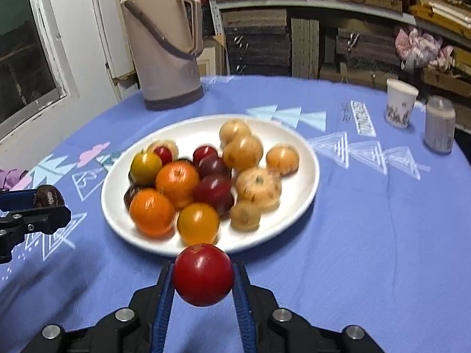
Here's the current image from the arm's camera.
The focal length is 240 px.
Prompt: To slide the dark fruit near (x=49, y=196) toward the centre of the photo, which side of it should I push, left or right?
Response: left

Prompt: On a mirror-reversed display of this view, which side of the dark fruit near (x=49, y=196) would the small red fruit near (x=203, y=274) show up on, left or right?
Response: left

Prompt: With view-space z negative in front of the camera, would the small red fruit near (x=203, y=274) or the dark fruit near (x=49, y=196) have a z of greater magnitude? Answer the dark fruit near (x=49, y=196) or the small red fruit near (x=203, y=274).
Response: the dark fruit

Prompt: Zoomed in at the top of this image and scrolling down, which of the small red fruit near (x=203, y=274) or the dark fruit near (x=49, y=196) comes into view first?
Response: the dark fruit

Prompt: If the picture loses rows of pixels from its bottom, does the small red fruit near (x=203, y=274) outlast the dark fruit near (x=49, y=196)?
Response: no

